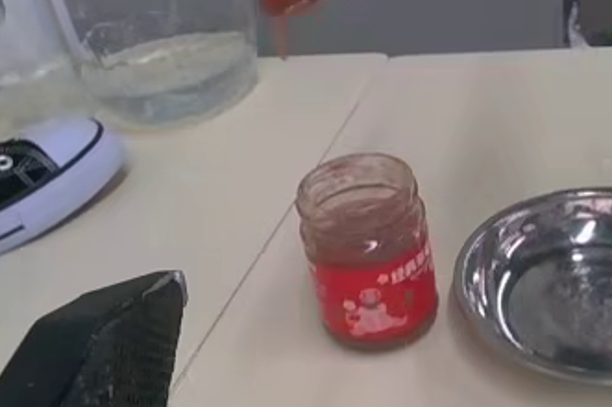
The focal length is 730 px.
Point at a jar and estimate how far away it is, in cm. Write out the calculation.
Position in the image: (367, 252)
Edges: (351, 153), (383, 348)
Apparent size = sqrt((383 - 351)**2 + (348 - 153)**2) = 198 px
Real size ~ 9.2 cm
Distance from the camera = focal length * real size / apparent size = 730 * 9.2 / 198 = 33.9 cm
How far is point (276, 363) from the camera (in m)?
0.353
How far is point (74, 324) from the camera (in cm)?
7.5
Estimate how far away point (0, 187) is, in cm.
46.6
